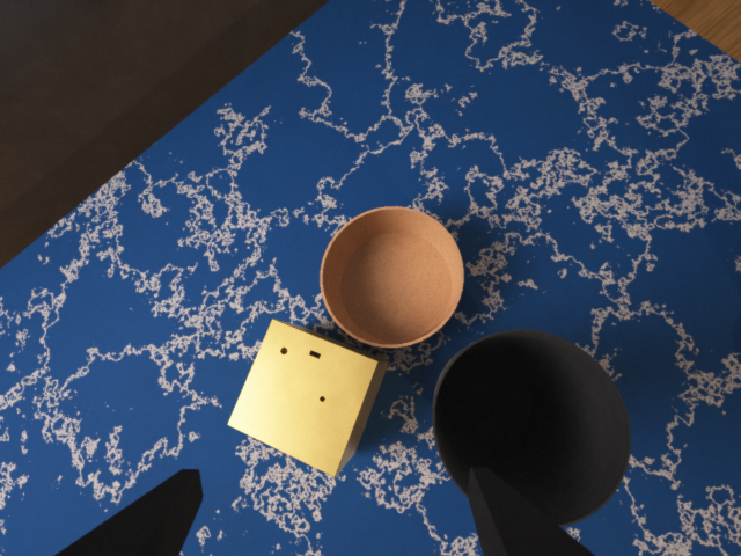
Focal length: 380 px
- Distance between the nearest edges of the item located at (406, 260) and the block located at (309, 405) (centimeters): 0.9 cm
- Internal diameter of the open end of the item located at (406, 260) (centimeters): 11.9 cm
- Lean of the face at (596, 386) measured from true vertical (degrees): 0 deg
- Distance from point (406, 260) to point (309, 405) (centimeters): 16.5 cm
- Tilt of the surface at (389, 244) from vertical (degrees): 90 deg
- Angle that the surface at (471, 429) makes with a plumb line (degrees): 90 deg
